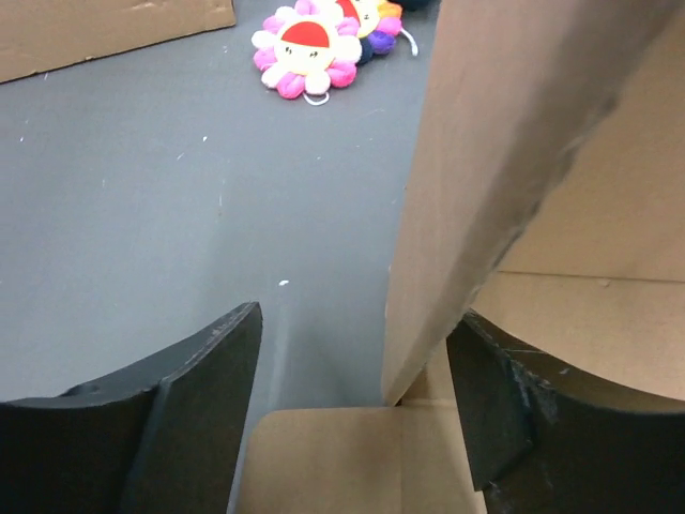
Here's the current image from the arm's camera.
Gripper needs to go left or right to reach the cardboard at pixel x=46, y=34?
Left

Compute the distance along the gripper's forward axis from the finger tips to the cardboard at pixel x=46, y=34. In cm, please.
18.3 cm

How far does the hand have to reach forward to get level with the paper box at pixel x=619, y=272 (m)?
0.033 m

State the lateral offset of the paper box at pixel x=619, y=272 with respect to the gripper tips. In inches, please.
Right by 4.7 in

